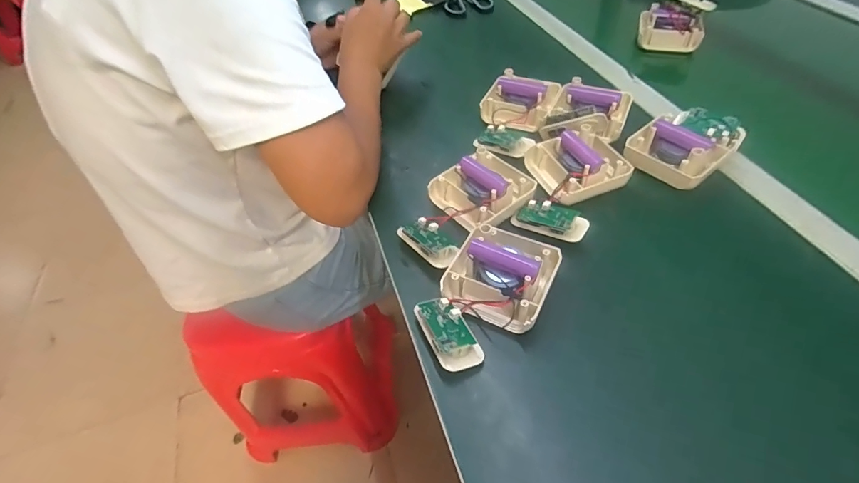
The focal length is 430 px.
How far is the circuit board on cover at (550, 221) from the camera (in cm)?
44.5
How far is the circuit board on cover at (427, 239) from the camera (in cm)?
43.8
